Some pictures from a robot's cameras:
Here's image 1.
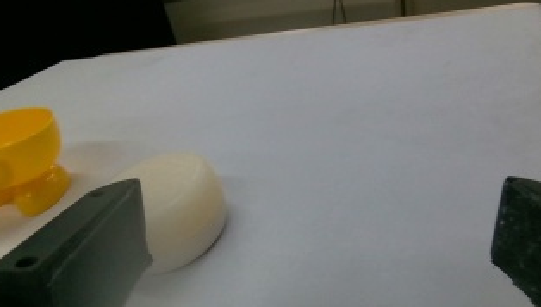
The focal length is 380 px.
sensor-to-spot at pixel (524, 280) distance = 8.1 centimetres
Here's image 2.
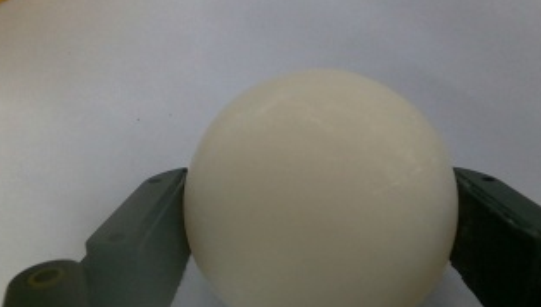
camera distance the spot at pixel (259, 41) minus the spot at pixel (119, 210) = 4.8 centimetres
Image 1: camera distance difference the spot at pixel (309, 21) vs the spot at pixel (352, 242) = 113.7 centimetres
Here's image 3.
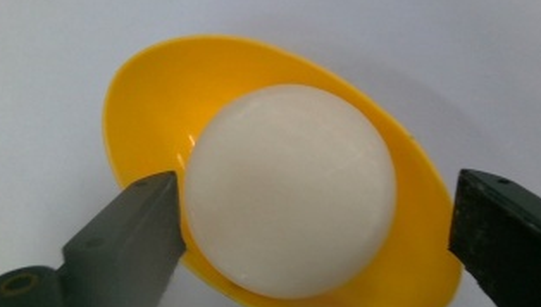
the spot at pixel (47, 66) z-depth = 20.4 centimetres
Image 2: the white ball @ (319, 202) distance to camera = 7.2 centimetres
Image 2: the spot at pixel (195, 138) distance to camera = 12.4 centimetres
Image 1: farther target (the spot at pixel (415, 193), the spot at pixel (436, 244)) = the spot at pixel (415, 193)
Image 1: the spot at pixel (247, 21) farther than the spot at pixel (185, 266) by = 124.0 centimetres
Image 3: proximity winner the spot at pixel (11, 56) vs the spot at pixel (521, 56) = the spot at pixel (521, 56)
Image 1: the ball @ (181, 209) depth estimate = 17.2 centimetres
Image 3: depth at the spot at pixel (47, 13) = 21.0 centimetres
